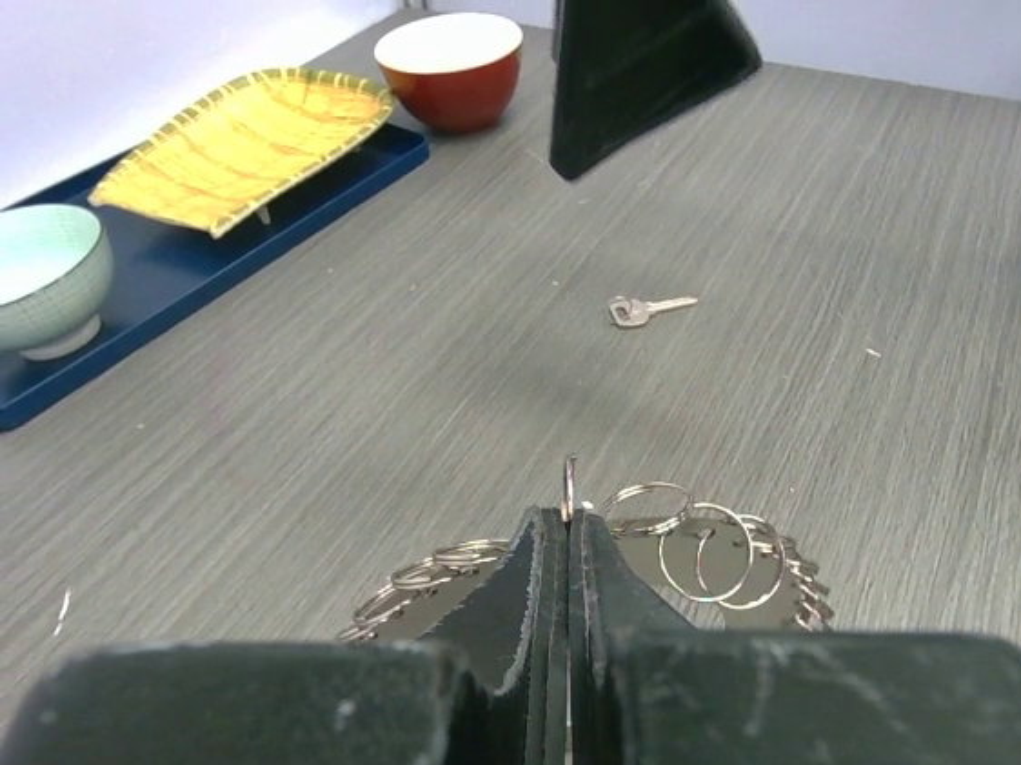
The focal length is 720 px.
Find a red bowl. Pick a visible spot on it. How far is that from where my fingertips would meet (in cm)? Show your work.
Where the fingertips would meet: at (566, 527), depth ≈ 14.9 cm
Red bowl: at (446, 77), depth ≈ 52.2 cm
Ahead = object depth − fingertip depth = 52.2 − 14.9 = 37.3 cm
Right of the fingertips ≈ -9.8 cm
Down from the fingertips ≈ -28.5 cm
Straight-line distance = √(ahead² + right² + down²) = √(37.3² + (-9.8)² + (-28.5)²) = 48.0 cm
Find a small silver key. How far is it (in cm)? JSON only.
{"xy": [627, 313], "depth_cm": 42.5}
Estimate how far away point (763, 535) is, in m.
0.321
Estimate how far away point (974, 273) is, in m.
0.433
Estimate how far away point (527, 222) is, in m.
0.496
